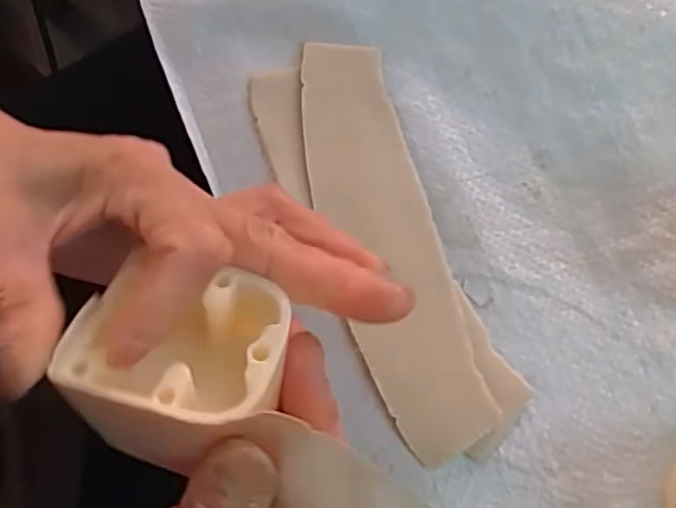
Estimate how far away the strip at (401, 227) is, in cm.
29.6
